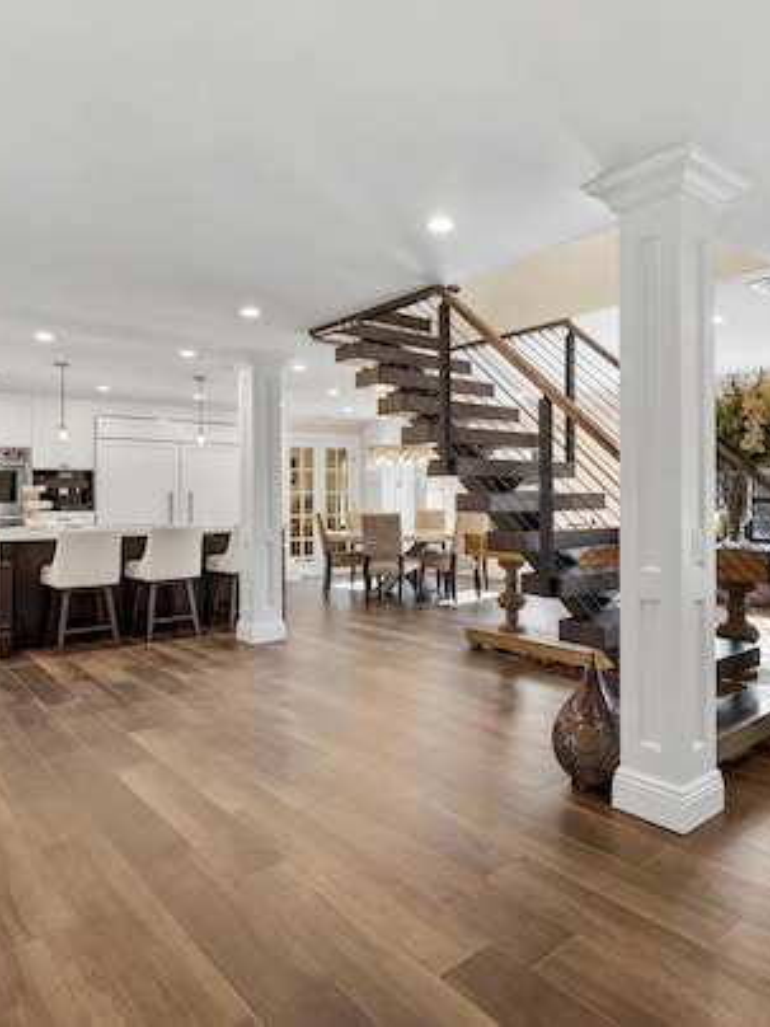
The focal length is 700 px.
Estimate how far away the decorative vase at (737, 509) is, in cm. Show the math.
Endpoints: (733, 470), (737, 540)
Actual size ≈ 37.0 cm
Size in pixels = √((737 − 733)² + (540 − 470)²) = 70 px
Distance from the camera = focal length × actual size ÷ size in pixels = 700 × 37.0 ÷ 70 = 370.0 cm
